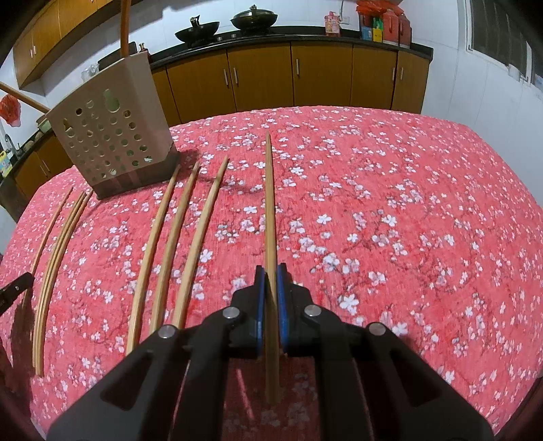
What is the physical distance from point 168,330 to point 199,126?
1.018 feet

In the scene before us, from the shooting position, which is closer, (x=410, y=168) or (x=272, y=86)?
(x=410, y=168)

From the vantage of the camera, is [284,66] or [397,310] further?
[284,66]

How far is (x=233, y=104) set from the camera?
3.846 ft

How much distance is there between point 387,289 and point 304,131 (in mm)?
217

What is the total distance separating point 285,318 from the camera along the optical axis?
0.075m

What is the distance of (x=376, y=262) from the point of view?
0.128m

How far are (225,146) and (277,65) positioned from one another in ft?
3.771

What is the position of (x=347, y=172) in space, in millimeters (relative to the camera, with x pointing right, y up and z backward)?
(76, 49, -194)

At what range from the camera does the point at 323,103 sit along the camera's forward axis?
4.078 ft

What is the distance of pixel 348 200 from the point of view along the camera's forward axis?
16.8cm

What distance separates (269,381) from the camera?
8.9cm

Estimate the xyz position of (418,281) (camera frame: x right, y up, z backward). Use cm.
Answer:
(10.3, -4.2, -11.4)

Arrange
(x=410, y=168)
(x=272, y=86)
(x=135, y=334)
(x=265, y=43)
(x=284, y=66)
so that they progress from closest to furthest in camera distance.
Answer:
(x=135, y=334), (x=410, y=168), (x=265, y=43), (x=284, y=66), (x=272, y=86)

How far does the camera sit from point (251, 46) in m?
0.895

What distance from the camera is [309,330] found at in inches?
2.76

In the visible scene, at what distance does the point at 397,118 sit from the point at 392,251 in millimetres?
298

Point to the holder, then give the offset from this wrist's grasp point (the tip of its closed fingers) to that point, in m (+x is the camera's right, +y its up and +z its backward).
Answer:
(112, 135), offset (-0.164, 0.125, -0.026)
